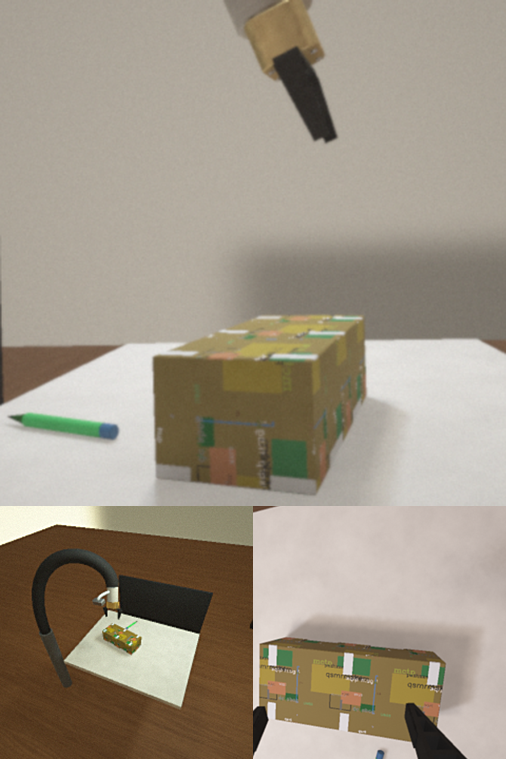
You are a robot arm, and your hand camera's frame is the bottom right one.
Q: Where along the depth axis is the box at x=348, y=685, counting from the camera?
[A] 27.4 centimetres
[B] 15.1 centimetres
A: [A] 27.4 centimetres
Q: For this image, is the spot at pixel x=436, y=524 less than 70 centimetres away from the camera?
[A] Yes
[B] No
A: [A] Yes
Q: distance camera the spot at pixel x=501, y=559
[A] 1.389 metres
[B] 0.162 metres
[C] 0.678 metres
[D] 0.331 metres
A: [D] 0.331 metres
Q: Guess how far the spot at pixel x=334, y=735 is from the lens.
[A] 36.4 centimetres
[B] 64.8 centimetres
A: [A] 36.4 centimetres
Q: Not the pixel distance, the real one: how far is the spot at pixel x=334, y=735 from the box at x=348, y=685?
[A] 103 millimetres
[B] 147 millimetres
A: [B] 147 millimetres
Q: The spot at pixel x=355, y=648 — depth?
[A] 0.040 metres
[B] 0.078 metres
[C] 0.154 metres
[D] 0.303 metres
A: [D] 0.303 metres
